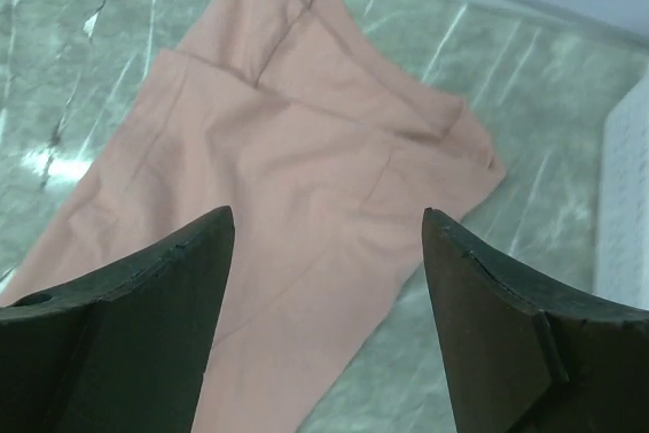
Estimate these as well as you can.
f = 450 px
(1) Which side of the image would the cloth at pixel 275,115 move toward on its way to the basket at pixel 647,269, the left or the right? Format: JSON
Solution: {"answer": "right"}
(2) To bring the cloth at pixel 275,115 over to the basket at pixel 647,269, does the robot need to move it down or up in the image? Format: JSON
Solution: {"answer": "down"}
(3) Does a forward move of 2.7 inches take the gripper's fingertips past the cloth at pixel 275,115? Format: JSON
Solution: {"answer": false}
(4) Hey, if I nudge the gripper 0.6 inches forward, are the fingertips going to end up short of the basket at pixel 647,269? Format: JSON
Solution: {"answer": true}
